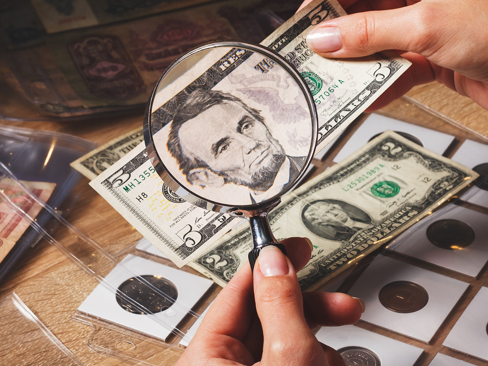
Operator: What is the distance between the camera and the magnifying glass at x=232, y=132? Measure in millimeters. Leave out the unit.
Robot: 509
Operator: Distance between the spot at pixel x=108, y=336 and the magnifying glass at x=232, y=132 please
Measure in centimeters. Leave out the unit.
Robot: 11.6
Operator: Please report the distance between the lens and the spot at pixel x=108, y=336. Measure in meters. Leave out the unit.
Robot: 0.537
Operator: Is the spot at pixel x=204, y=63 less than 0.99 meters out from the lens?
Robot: yes
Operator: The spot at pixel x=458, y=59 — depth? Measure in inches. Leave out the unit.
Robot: 21.4
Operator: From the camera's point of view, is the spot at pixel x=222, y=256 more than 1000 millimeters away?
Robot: no
